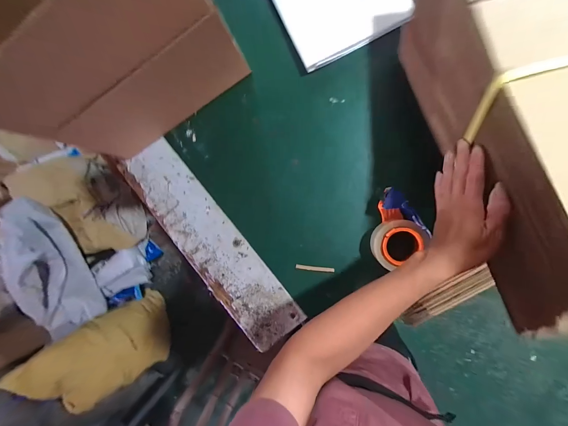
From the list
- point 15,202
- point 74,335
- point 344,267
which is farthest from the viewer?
point 74,335

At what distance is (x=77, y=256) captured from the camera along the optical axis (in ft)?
3.622

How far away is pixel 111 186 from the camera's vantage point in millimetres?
1120

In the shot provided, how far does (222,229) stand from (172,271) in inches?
43.90

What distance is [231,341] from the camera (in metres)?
1.269

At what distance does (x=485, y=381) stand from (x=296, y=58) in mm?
1774

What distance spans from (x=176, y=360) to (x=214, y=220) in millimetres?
1385

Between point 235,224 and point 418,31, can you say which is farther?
point 235,224

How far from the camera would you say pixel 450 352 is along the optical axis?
52.23 inches

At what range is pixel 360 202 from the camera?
53.9 centimetres

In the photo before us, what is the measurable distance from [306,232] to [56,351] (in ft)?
4.406

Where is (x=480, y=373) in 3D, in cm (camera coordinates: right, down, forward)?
(103.4, 84.5, 131.8)

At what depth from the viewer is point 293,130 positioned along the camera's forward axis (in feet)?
1.818

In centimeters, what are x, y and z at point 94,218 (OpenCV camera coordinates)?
(-86.0, 2.6, 113.7)

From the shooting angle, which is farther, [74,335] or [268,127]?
[74,335]

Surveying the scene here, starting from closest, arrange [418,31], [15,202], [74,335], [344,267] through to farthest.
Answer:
[418,31] < [344,267] < [15,202] < [74,335]

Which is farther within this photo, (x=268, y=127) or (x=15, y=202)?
(x=15, y=202)

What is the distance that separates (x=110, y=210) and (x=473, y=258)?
1.324 meters

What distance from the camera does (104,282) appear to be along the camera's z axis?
3.867ft

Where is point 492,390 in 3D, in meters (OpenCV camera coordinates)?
(1.093, 0.931, 1.313)

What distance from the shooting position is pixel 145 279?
132.1 cm

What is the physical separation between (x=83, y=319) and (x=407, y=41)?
162.1 centimetres

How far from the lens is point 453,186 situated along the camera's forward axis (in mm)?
362
